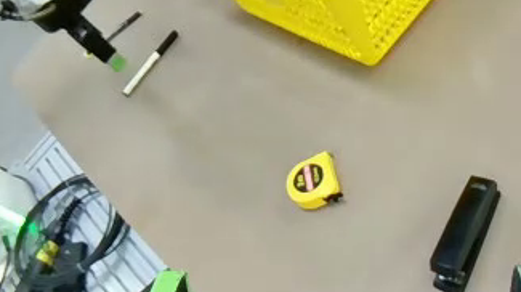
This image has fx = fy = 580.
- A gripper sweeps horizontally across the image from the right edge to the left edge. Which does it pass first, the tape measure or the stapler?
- The stapler.
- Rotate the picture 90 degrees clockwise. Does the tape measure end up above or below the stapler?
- Above.
